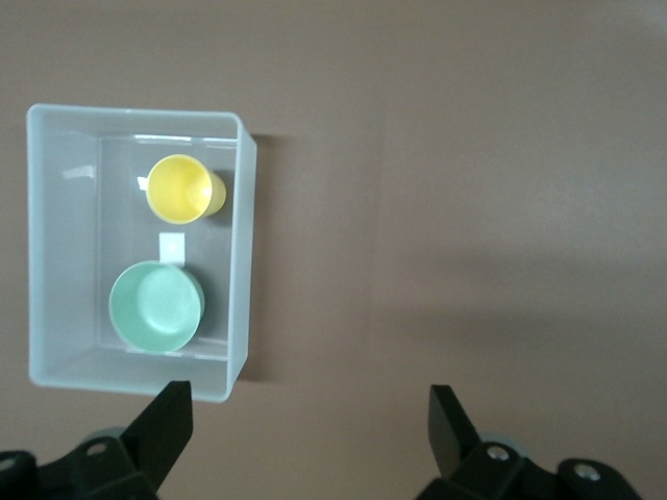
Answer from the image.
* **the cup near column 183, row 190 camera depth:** 0.527 metres
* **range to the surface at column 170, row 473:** 0.576 metres
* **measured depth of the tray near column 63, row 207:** 0.498 metres
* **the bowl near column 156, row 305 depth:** 0.557 metres
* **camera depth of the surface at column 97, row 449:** 0.103 metres
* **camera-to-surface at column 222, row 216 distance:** 0.541 metres
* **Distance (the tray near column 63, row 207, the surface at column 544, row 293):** 0.621 metres
